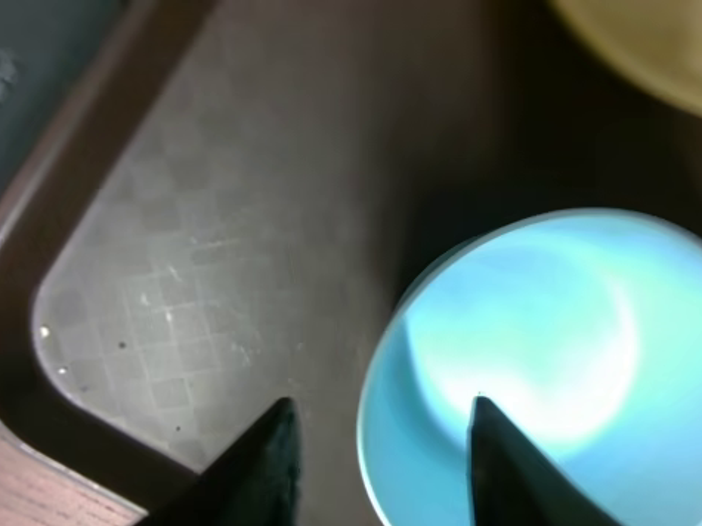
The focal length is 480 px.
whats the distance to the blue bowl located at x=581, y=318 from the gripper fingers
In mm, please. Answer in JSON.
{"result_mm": 91}

